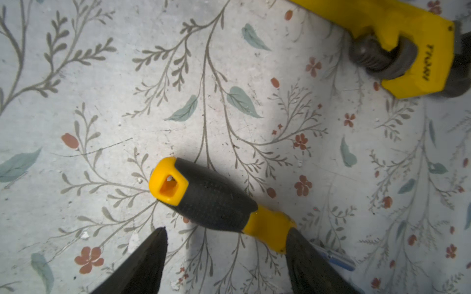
gap fingertips the screwdriver at <211, 201> ... 2.0 cm
